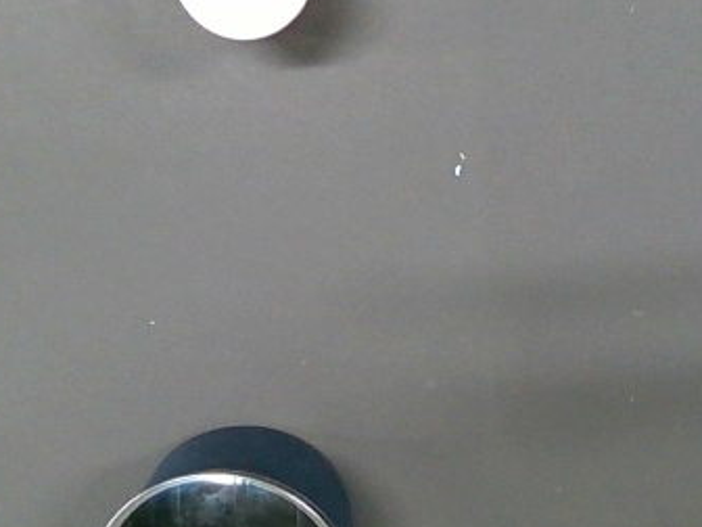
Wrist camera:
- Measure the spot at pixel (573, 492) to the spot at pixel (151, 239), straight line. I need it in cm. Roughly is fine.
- Roughly 36 cm.
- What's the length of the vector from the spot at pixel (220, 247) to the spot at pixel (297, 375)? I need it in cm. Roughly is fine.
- Roughly 11 cm.
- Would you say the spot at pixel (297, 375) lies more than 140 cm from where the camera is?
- No.
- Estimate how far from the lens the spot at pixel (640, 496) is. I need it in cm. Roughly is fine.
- Roughly 59 cm.
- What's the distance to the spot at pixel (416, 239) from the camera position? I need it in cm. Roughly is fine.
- Roughly 56 cm.
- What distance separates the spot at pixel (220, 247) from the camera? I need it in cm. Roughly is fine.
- Roughly 57 cm.
